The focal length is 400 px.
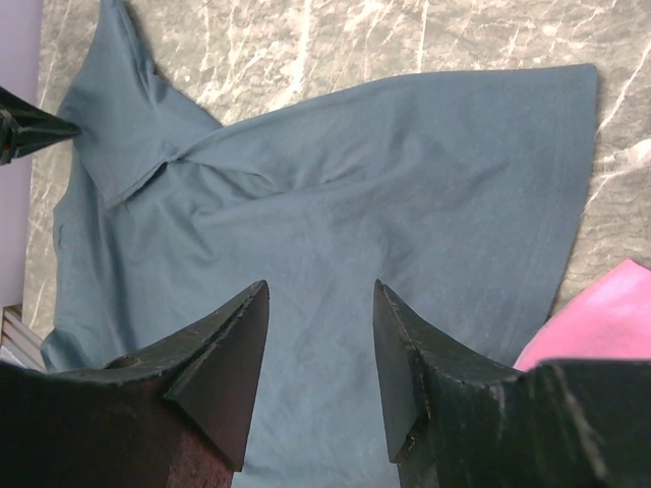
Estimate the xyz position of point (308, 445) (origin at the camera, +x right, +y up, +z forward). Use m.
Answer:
(-0.023, -0.193, 0.377)

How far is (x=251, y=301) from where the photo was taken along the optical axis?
0.399ft

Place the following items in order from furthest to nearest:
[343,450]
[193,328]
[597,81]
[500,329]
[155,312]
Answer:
[155,312], [343,450], [500,329], [597,81], [193,328]

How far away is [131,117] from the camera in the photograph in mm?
476

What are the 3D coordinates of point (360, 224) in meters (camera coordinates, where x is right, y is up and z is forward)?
(0.023, 0.015, 0.334)

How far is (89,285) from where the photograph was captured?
55.1cm

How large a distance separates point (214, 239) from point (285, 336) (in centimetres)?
12.8

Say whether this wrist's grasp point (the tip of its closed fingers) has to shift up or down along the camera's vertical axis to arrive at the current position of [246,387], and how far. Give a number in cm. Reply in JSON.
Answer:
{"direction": "down", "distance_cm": 2.3}

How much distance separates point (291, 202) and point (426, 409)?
317 mm

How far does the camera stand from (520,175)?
27.1 cm

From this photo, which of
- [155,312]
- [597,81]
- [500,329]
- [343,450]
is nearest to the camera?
[597,81]

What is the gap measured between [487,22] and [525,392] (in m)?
0.303

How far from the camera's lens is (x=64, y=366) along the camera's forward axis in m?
0.561

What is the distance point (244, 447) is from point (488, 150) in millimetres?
247

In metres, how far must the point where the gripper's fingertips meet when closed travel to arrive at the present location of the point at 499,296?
0.183

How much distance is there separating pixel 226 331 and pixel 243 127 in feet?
1.068

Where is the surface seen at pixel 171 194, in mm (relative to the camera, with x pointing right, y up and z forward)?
(-183, 54, 451)

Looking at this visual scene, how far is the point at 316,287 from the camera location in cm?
36.0

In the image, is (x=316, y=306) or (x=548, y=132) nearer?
(x=548, y=132)

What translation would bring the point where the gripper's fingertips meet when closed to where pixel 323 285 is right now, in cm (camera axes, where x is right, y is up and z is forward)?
(-0.3, -2.0, 20.7)

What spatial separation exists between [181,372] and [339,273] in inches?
10.97

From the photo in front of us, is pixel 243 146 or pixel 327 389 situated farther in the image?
pixel 243 146

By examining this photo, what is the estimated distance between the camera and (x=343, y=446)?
0.358 meters

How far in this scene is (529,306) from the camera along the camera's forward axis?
0.273 meters

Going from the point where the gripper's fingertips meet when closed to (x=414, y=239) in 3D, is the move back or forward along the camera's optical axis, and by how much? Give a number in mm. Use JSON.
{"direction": "forward", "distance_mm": 163}

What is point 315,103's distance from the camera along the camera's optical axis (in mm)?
347

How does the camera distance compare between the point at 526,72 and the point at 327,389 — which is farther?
the point at 327,389
